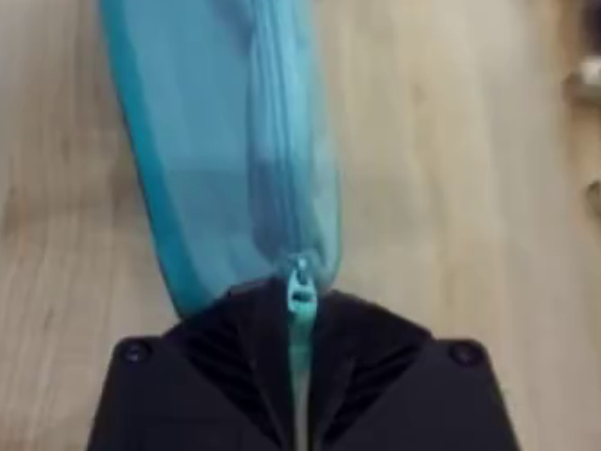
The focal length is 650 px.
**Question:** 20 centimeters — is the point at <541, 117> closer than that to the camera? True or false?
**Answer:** False

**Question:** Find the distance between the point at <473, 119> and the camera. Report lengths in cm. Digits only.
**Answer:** 34.4

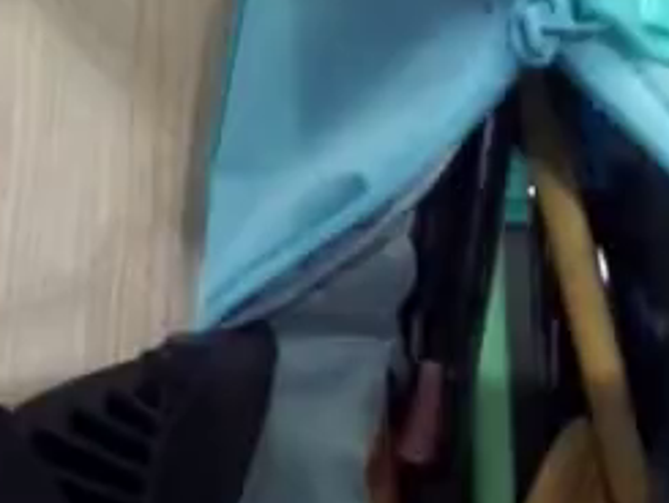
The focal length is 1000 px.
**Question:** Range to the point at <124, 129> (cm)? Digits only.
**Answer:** 26.0

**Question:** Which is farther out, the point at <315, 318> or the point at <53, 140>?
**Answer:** point at <53, 140>

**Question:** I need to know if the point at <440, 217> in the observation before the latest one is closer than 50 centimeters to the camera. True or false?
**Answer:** True

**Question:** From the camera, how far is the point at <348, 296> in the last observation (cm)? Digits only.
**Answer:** 20.6

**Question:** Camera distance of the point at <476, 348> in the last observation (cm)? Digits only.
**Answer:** 22.0

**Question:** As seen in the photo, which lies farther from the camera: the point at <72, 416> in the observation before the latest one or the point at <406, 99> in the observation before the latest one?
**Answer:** point at <406, 99> in the observation before the latest one

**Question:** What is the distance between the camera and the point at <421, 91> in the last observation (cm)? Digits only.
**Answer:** 20.1

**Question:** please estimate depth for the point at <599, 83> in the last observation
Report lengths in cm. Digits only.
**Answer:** 18.9

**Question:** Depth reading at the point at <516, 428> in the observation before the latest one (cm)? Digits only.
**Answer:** 28.4

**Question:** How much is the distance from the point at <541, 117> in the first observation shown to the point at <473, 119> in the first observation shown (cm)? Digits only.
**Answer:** 4.0

